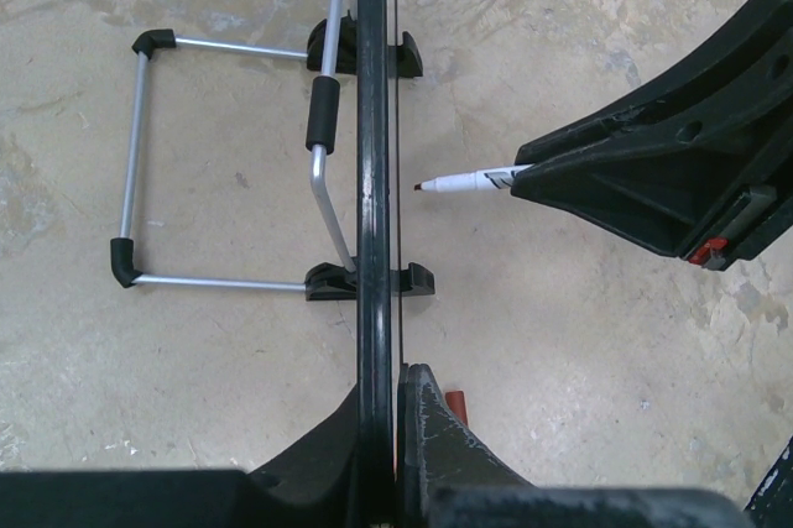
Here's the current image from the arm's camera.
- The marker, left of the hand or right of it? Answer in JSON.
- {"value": "right"}
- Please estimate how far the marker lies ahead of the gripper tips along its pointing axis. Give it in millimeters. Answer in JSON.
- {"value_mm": 121}
